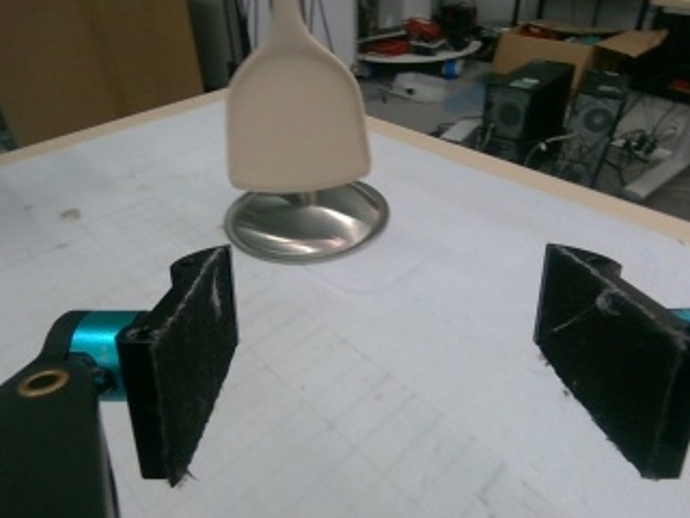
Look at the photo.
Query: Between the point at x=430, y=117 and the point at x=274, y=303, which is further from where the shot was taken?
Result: The point at x=430, y=117.
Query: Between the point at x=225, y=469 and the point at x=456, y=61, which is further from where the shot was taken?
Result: The point at x=456, y=61.
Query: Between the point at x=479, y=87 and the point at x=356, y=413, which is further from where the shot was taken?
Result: The point at x=479, y=87.
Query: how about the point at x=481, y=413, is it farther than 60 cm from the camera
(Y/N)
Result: N.
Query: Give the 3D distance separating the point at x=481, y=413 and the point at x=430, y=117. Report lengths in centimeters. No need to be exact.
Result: About 232 cm.
